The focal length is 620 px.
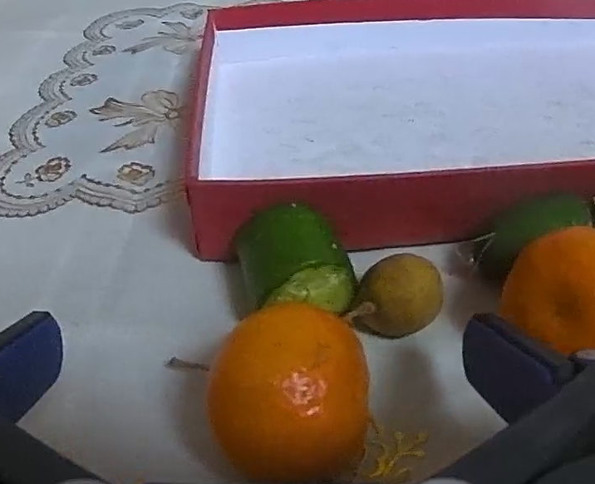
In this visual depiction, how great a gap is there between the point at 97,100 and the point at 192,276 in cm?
16.7

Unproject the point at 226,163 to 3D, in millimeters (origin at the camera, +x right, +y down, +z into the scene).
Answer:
(-31, -34, 270)

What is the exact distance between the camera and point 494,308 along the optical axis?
0.195m

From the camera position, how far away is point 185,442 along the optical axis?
0.161 meters

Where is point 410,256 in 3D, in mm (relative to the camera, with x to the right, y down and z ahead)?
(34, 5, 184)

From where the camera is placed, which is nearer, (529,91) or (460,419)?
(460,419)

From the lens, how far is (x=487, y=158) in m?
0.264

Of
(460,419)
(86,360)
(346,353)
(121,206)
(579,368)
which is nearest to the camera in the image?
(579,368)

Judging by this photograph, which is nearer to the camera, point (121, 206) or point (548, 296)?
point (548, 296)

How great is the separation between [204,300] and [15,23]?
1.251 ft

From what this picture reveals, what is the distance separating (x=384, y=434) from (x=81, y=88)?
11.03 inches

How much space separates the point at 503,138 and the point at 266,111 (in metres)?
0.117

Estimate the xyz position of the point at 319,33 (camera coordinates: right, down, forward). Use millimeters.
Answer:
(14, -122, 351)

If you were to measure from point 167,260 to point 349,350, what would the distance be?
102 mm

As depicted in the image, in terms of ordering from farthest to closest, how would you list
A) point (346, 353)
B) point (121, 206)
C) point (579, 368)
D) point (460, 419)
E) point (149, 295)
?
point (121, 206)
point (149, 295)
point (460, 419)
point (346, 353)
point (579, 368)

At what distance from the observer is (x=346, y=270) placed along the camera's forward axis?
0.184 metres

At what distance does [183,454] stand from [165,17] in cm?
36.9

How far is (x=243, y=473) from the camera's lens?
0.140 metres

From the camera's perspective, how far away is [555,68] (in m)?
0.337

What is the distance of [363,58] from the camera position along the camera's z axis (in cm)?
35.1

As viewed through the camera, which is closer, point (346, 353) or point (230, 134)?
point (346, 353)

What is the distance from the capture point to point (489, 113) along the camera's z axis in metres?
0.296

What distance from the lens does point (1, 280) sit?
214 millimetres
